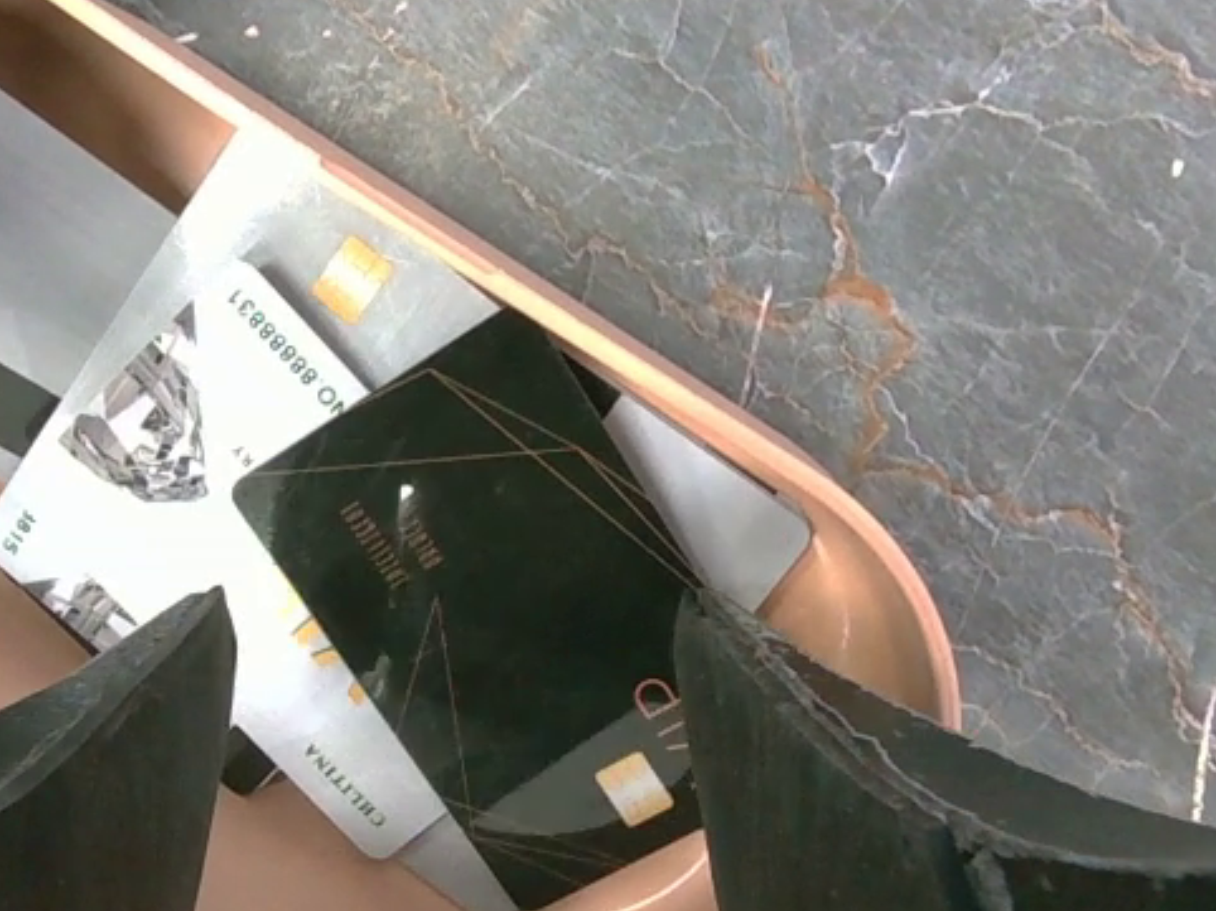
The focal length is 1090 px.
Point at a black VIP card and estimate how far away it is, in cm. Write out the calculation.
Pixel: (457, 526)
Edges: (376, 392), (665, 842)
Span in the image = sqrt((665 - 376)**2 + (842 - 392)**2) = 535 px
Physical span ~ 8.4 cm
Distance from the camera = focal length * physical span / span in the image = 1090 * 8.4 / 535 = 17.1 cm
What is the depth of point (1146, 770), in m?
0.166
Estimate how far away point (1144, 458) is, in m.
0.158
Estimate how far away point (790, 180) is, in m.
0.162
